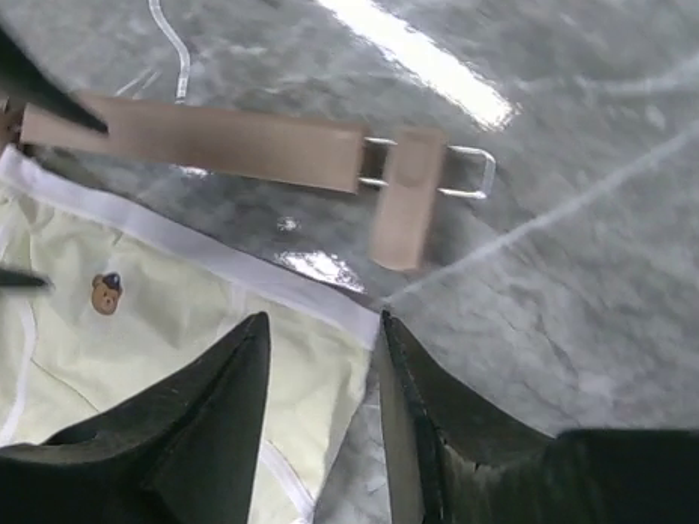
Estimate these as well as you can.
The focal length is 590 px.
how far apart the point at (616, 300) and the point at (65, 170)
Report lengths in centimeters.
28.1 centimeters
how far apart the point at (196, 231) and the point at (436, 53)
Report lengths in centimeters.
14.1 centimeters
how far apart the point at (540, 393) and the point at (154, 390)
Report lengths in centimeters.
19.0 centimeters
Distance of the point at (196, 231) from the lens, in centimeters?
29.3 centimeters
Can you tell how far the point at (436, 53) is from the camera, in centimeters?
25.0 centimeters
distance camera the point at (65, 170)
Report lengths in centimeters.
31.9 centimeters
